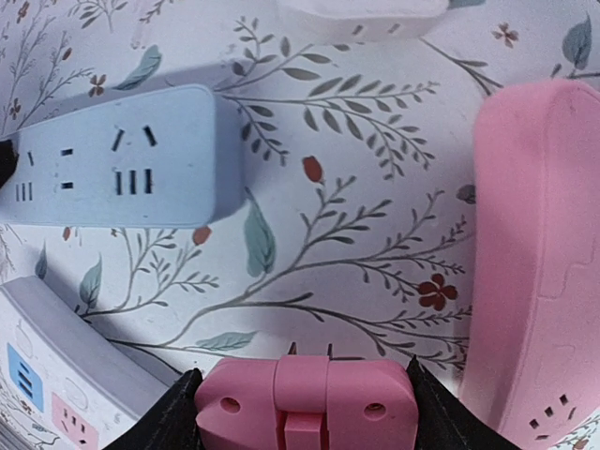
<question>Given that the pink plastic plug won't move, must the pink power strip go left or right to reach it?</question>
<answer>left</answer>
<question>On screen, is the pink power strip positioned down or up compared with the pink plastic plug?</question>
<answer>up</answer>
